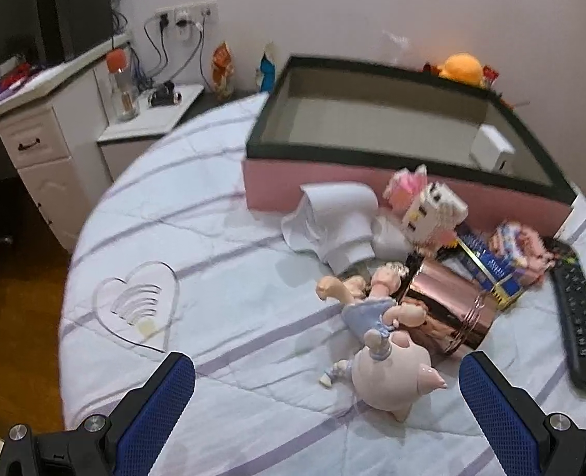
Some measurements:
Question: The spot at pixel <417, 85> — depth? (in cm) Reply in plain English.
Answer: Looks like 36.6 centimetres.

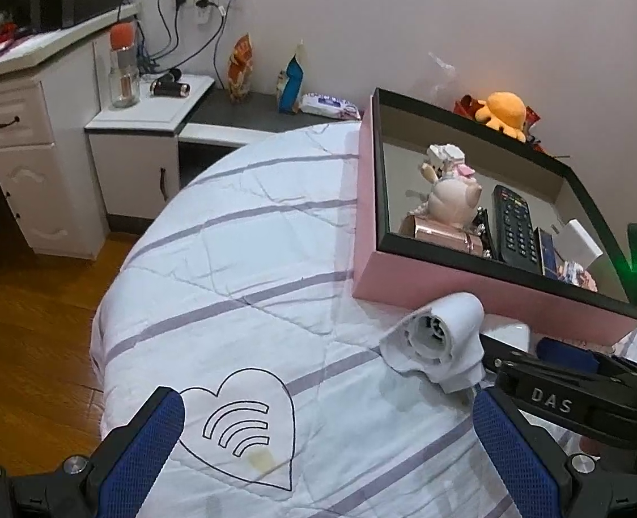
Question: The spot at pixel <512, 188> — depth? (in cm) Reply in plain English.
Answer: Looks like 38.3 centimetres.

